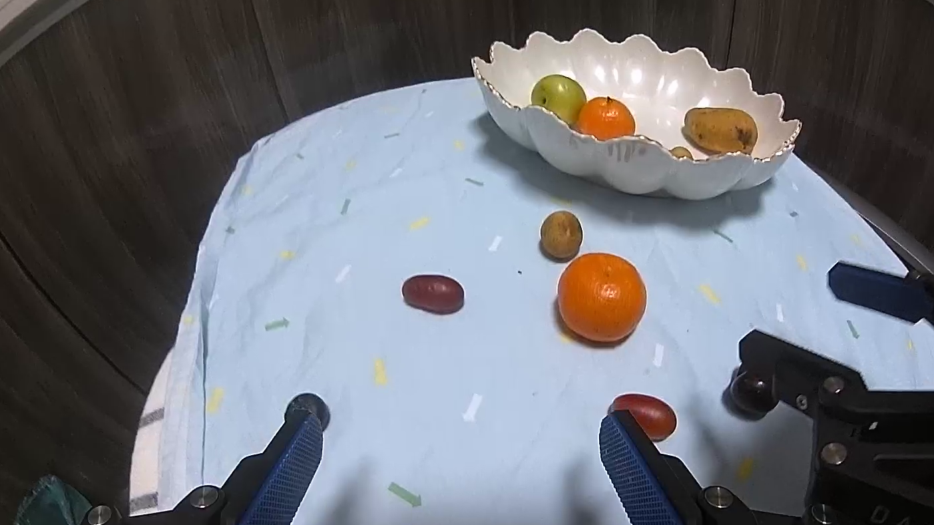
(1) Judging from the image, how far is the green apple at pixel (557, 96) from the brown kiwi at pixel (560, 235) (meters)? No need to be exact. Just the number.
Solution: 0.15
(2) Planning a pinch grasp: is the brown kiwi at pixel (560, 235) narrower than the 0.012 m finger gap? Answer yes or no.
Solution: No
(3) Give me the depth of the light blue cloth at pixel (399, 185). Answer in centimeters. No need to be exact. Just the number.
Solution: 30
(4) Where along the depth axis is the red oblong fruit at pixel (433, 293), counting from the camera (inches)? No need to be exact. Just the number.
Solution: 8
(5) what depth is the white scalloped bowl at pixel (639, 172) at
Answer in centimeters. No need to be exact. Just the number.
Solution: 22
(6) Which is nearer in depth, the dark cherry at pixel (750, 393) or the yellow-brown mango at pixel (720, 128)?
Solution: dark cherry
